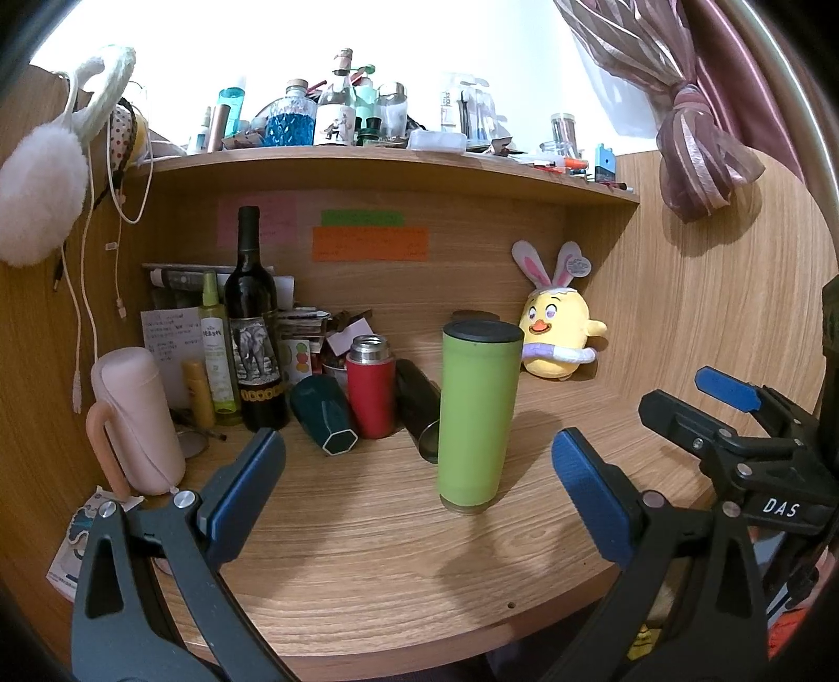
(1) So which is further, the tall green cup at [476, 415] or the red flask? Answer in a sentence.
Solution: Between the tall green cup at [476, 415] and the red flask, the greater distance from the camera belongs to the red flask.
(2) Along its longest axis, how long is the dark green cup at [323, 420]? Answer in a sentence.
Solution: Tip to tip, the dark green cup at [323, 420] measures about 109 mm.
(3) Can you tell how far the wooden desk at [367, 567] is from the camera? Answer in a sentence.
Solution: The wooden desk appears at a camera distance of 220 mm.
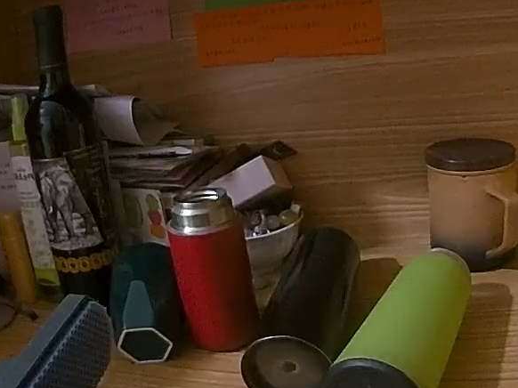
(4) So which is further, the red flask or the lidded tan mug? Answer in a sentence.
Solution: Between the red flask and the lidded tan mug, the greater distance from the camera belongs to the lidded tan mug.
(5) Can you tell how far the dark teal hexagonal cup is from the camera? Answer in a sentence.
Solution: The dark teal hexagonal cup appears at a camera distance of 406 mm.
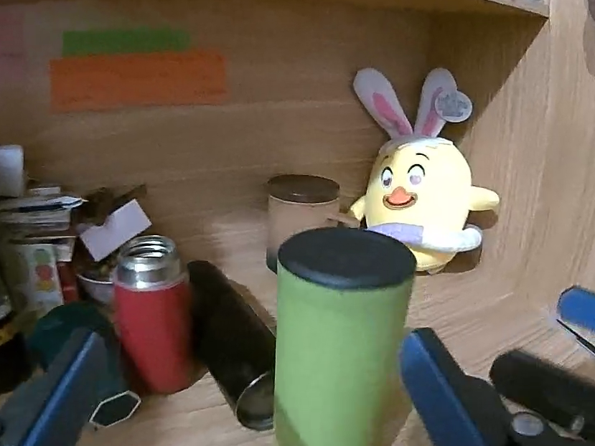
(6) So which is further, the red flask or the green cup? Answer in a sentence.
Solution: Between the red flask and the green cup, the greater distance from the camera belongs to the red flask.
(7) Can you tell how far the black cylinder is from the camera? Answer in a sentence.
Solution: The black cylinder appears at a camera distance of 332 mm.
